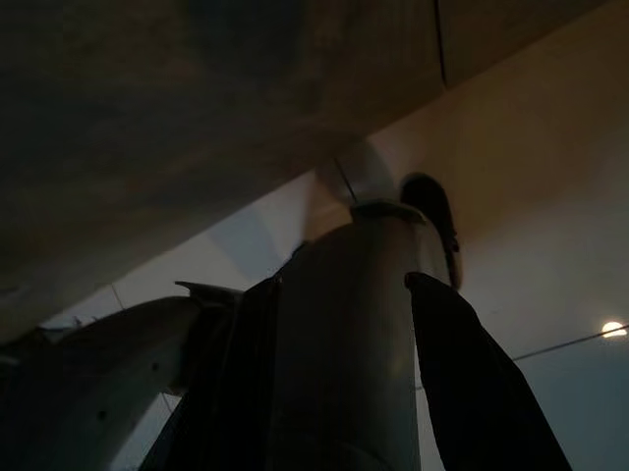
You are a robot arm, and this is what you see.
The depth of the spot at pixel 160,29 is 14.9 centimetres.
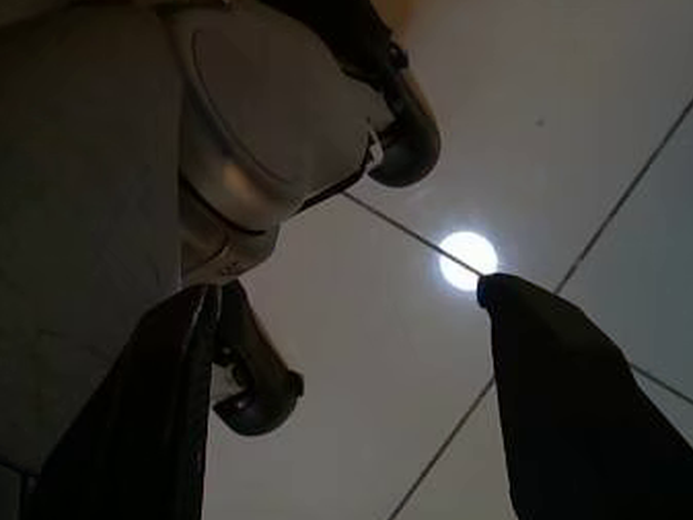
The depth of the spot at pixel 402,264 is 63.3 centimetres.
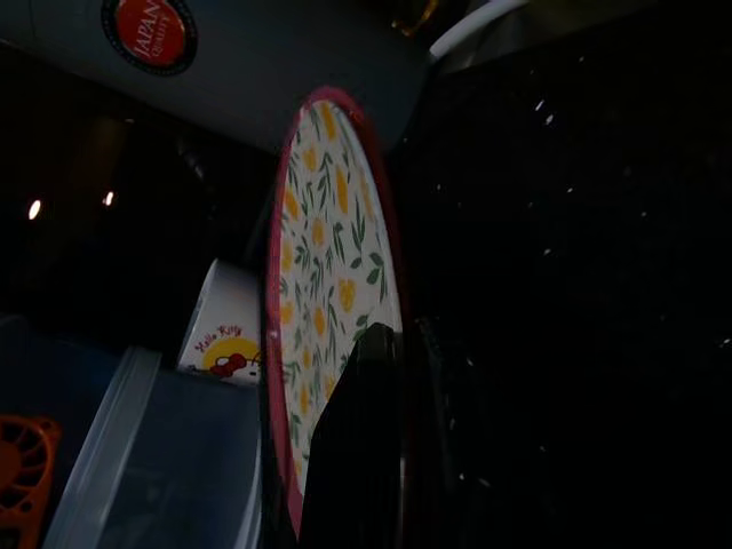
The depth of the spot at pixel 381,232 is 10.8 centimetres.
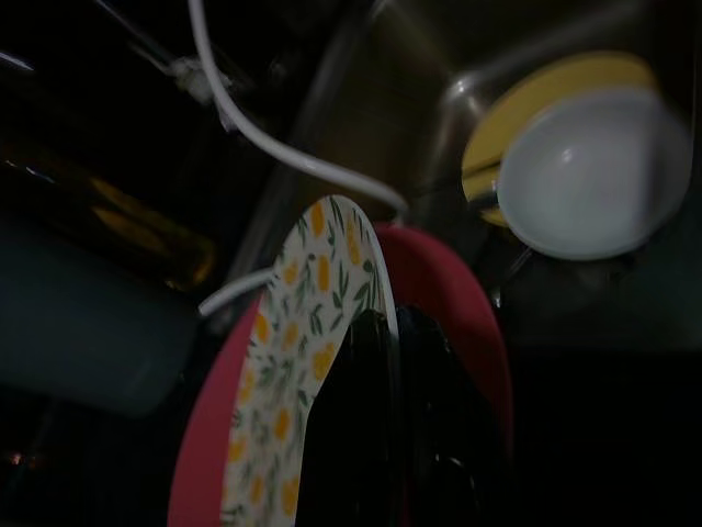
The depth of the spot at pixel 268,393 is 23.2 centimetres.
